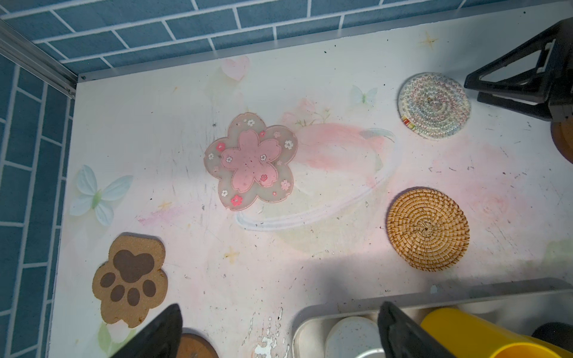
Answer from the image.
If this photo were printed on thin paper and viewed from the printed side, on which side would the rattan coaster at (426, 223) be: left or right?
Options: right | left
right
If the goal is to get the rattan coaster at (426, 223) nearer the photo's vertical midline, should I tap its right or left side?
Options: right | left
right
